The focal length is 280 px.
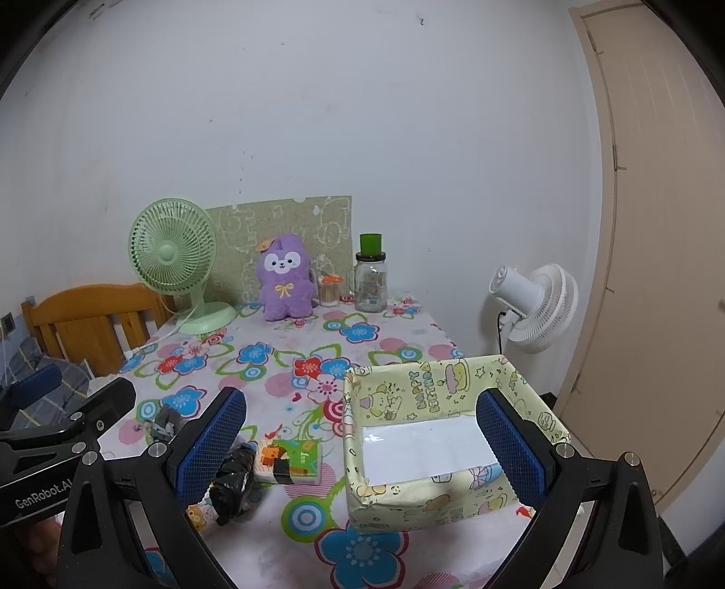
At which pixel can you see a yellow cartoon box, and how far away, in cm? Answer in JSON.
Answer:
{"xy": [435, 435], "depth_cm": 31.0}

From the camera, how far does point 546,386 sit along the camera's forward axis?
115.5 centimetres

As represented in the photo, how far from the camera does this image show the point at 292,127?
613 mm

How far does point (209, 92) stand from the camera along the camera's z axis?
51.7cm

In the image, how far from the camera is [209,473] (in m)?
0.069

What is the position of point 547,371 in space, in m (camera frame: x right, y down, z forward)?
(0.903, 0.296, 1.108)

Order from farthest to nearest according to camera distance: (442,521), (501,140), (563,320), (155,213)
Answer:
(501,140)
(563,320)
(155,213)
(442,521)

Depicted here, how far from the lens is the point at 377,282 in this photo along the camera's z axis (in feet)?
2.182

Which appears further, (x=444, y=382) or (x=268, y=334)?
(x=268, y=334)

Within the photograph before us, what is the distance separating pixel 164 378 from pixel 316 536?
408 millimetres

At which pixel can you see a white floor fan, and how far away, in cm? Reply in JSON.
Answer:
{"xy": [535, 308], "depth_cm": 70.4}

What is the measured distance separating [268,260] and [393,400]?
501mm

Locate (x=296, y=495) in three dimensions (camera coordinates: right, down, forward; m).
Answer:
(-0.068, 0.198, 0.245)

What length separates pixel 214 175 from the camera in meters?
0.625

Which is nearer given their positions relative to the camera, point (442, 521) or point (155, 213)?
point (442, 521)

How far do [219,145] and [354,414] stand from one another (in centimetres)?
75.0

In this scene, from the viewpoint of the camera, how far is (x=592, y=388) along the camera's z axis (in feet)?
3.005

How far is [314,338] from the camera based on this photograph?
575 millimetres

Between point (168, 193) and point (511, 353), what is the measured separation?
1.336 meters
